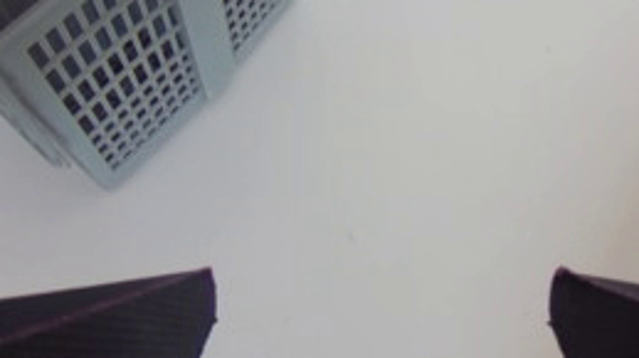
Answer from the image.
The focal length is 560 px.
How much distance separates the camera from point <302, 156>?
About 25.0 centimetres
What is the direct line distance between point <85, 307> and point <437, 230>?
About 18.7 centimetres
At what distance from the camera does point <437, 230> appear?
About 23.7 centimetres
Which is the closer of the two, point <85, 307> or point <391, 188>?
Point <85, 307>
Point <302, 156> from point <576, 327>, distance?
About 17.4 centimetres
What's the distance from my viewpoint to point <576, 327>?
About 8.7 centimetres
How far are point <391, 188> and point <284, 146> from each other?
About 5.1 centimetres
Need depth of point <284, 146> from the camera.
About 25.2 centimetres
